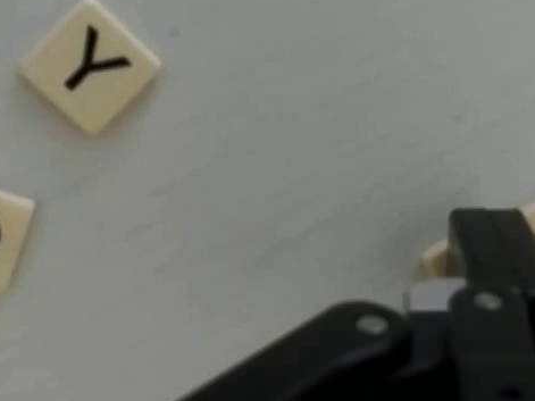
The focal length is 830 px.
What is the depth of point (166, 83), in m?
0.158
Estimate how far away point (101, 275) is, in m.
0.162
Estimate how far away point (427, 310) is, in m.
0.135
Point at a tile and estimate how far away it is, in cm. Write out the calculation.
Location: (88, 65)
Edges: (51, 30), (129, 103)
Size in pixels = sqrt((129 - 51)^2 + (103 - 30)^2) = 107 px
Actual size ≈ 1.9 cm
Distance = focal length * actual size / size in pixels = 830 * 1.9 / 107 = 14.7 cm
